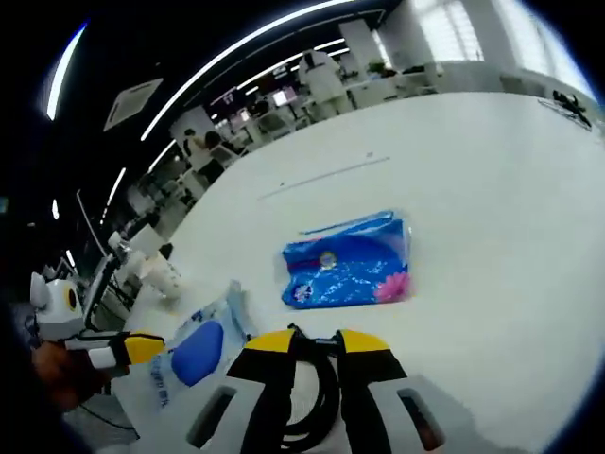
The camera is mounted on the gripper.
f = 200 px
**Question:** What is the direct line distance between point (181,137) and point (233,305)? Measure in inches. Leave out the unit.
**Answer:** 208.6

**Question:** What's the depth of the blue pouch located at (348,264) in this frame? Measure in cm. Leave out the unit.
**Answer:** 19.6

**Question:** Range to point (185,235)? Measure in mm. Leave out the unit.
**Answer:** 530

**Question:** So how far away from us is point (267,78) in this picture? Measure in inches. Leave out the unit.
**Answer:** 93.9

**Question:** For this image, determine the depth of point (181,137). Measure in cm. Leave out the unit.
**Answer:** 369.5

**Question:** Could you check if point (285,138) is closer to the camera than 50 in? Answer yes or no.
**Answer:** yes

